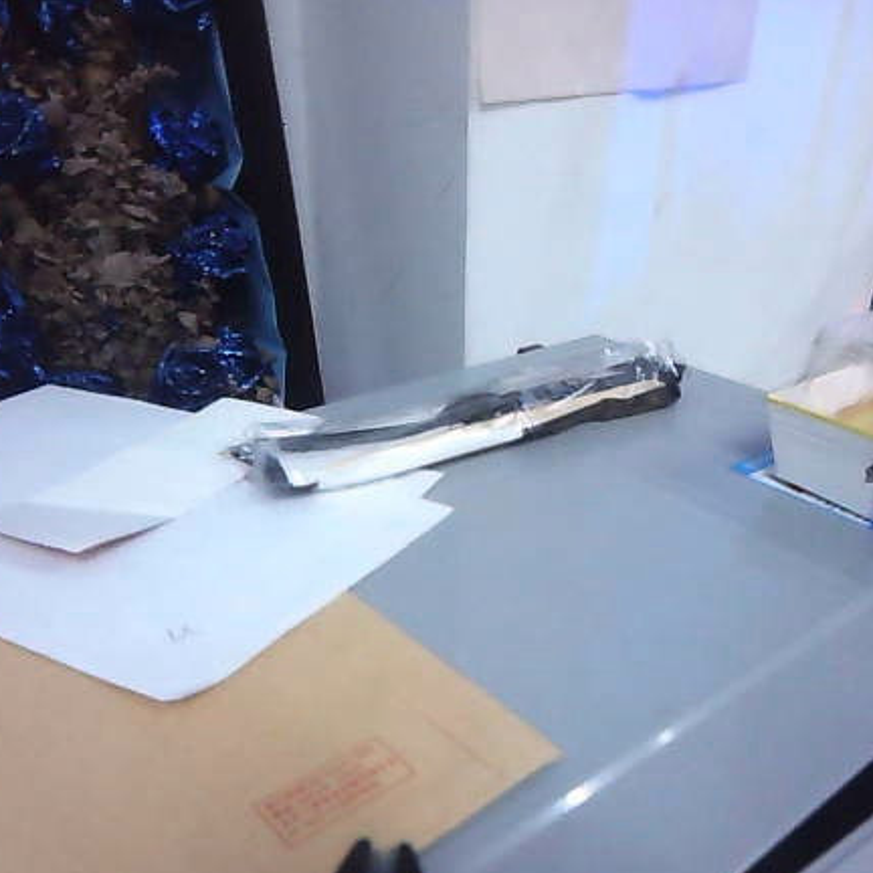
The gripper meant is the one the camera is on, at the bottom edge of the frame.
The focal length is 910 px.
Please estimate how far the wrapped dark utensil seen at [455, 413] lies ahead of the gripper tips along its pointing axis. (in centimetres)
About 29.8 cm.
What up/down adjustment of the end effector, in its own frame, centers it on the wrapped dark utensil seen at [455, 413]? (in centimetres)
Down 8.6 cm.
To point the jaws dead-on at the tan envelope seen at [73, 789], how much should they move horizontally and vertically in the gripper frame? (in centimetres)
Left 8.5 cm and down 8.8 cm.
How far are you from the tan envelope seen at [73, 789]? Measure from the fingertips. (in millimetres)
About 151 mm.
